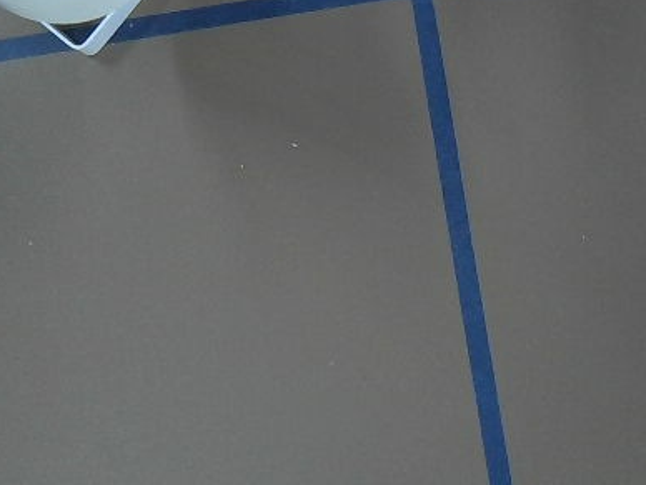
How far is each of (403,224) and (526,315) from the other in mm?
69

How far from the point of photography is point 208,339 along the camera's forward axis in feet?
1.169

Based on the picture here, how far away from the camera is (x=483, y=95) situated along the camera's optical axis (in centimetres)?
34.2

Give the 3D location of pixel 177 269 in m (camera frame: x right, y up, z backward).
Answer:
(-0.065, -0.012, -0.356)

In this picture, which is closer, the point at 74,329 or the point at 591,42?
the point at 591,42

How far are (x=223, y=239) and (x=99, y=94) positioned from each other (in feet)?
0.284

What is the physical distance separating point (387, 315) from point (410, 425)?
5.0cm

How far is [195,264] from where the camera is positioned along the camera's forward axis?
355 millimetres

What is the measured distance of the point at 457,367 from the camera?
13.72 inches

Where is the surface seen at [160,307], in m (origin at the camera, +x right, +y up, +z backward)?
(-0.073, -0.029, -0.357)

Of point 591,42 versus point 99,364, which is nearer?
point 591,42

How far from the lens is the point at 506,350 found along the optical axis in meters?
0.347

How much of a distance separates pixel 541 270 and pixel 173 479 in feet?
0.623

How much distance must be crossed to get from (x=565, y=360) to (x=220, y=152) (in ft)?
0.594

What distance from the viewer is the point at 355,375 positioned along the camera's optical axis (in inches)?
13.86

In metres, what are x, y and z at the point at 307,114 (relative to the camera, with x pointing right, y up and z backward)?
(-0.007, 0.058, -0.348)

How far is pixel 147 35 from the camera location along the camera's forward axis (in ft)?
1.154

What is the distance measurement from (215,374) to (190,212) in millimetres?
73

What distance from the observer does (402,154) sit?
346 mm

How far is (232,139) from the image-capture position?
351 mm
